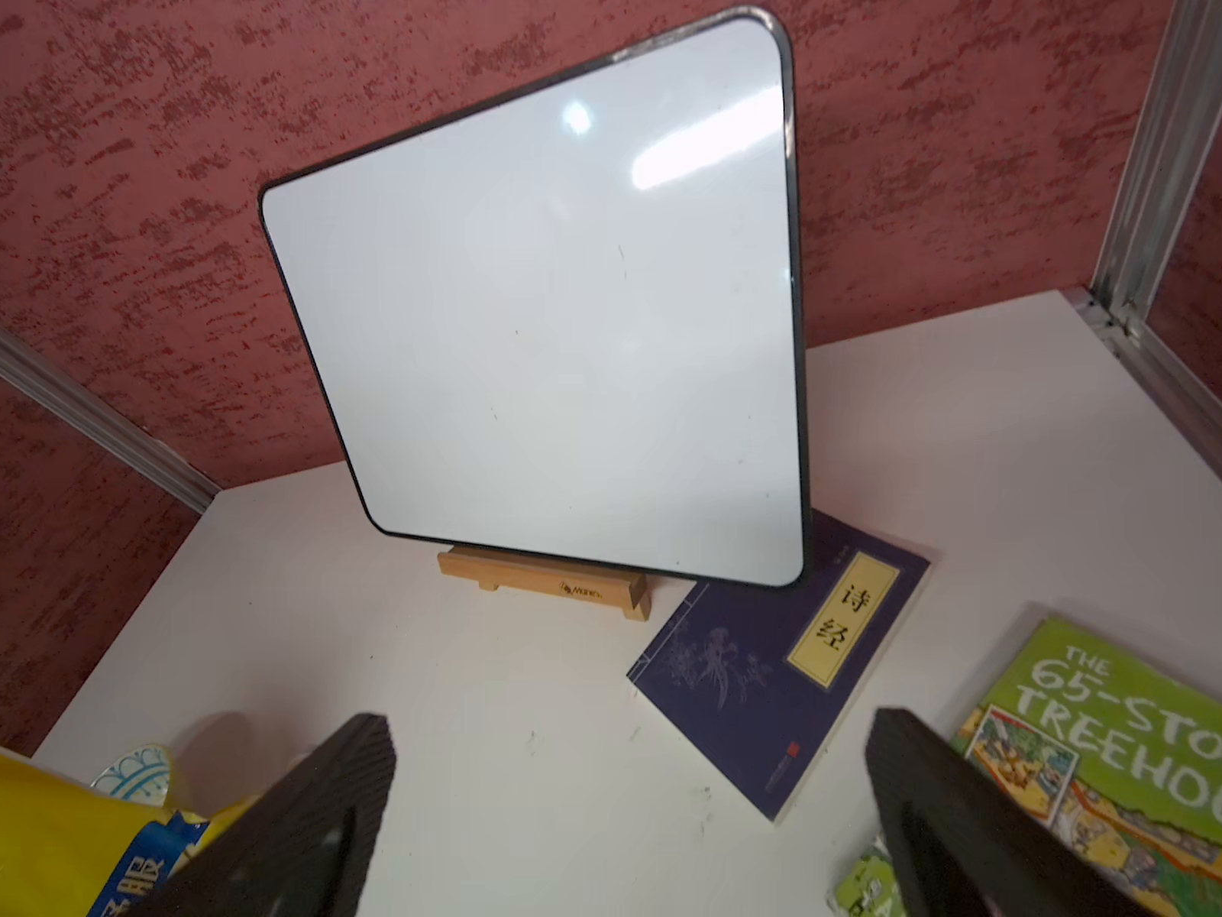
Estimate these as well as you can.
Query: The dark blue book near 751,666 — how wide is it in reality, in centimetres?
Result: 12.6 cm
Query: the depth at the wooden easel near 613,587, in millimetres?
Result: 371 mm
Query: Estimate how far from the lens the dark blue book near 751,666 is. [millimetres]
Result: 350 mm
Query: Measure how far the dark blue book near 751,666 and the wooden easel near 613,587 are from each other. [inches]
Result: 4.2 in
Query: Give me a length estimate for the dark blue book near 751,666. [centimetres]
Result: 18.2 cm
